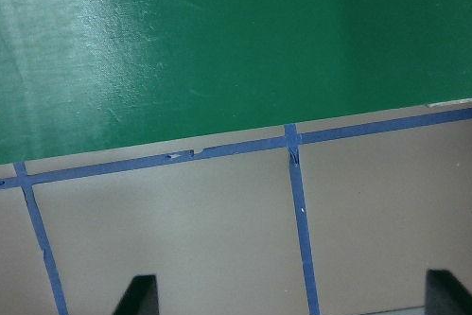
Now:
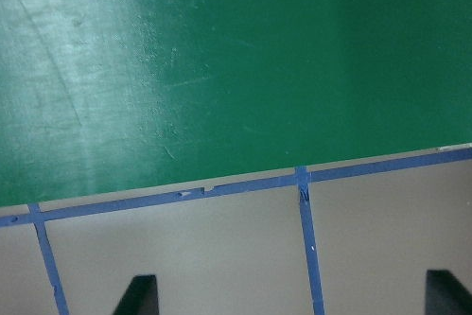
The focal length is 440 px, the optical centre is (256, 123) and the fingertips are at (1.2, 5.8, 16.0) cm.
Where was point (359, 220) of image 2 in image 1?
[349, 182]
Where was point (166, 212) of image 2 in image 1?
[156, 175]
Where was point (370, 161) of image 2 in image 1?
[360, 122]
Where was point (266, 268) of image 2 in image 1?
[256, 230]
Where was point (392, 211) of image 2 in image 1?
[381, 173]
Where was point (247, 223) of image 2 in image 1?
[237, 186]
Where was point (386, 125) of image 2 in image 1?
[376, 80]
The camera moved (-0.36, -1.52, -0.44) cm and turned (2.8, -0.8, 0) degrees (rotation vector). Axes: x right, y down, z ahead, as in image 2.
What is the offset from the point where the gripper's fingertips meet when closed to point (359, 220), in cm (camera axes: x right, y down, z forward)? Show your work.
Same point in image 1: (349, 182)
Lens distortion: small
Without the rotation = (349, 182) rotated by (-2.8, 0.8, 0) degrees = (356, 204)
Parallax in y = 204 - 220 = -16 px
Pixels from centre = 204 - 123 = 81 px
Depth = (focal length · move down - pixels from centre · move ahead) / parallax = (440 · (-1.52) - 81 · (-0.44)) / (-16) = (-668.8 - (-35.64)) / (-16) = -633.16 / (-16) = 39.6 cm
Right of the camera = (x - centre x) · depth / focal length = (359 - 256) · 39.6 / 440 = 9.3 cm
Down from the camera = (y - centre y) · depth / focal length = (220 - 123) · 39.6 / 440 = 8.7 cm
From the fingertips = (right, down, depth) - fingertips = (9.3, 8.7, 39.6) - (1.2, 5.8, 16.0) = (8.1, 2.9, 23.6) cm
Would closing now pinch that exact spot? no
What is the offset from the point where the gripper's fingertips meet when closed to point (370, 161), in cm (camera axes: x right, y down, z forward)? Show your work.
Same point in image 1: (360, 122)
Lens distortion: small
Without the rotation = (360, 122) rotated by (-2.8, 0.8, 0) degrees = (367, 144)
Parallax in y = 144 - 161 = -17 px
Pixels from centre = 144 - 123 = 21 px
Depth = (focal length · move down - pixels from centre · move ahead) / parallax = (440 · (-1.52) - 21 · (-0.44)) / (-17) = (-668.8 - (-9.24)) / (-17) = -659.56 / (-17) = 38.8 cm
Right of the camera = (x - centre x) · depth / focal length = (370 - 256) · 38.8 / 440 = 10.1 cm
Down from the camera = (y - centre y) · depth / focal length = (161 - 123) · 38.8 / 440 = 3.4 cm
From the fingertips = (right, down, depth) - fingertips = (10.1, 3.4, 38.8) - (1.2, 5.8, 16.0) = (8.9, -2.4, 22.8) cm
Would closing now pinch that exact spot? no
